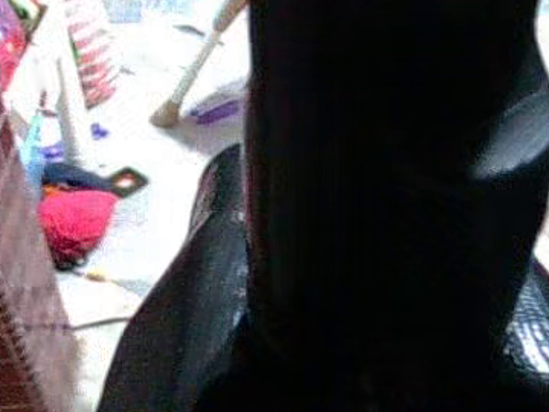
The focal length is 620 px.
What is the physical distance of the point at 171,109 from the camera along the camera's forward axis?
1475 mm

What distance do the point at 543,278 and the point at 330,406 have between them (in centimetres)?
2.8

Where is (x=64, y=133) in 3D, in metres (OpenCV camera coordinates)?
(-0.425, -0.149, 1.271)

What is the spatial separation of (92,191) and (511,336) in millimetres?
1257

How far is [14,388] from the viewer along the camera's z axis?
0.808 m

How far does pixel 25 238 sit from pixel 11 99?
0.693ft

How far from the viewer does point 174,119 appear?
59.14 inches

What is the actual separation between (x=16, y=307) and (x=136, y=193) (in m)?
0.608

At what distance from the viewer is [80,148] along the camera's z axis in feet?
4.273

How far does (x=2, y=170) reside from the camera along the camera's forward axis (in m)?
0.696

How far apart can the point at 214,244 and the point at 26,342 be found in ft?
2.518

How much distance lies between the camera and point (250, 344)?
0.201 feet

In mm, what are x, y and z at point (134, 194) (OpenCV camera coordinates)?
(-291, -26, 1315)

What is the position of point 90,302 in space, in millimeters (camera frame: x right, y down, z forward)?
(-318, 166, 1106)

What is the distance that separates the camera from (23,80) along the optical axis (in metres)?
0.919

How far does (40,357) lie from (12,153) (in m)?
0.264

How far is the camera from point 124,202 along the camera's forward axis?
1298 mm

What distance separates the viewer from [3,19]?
88.2cm
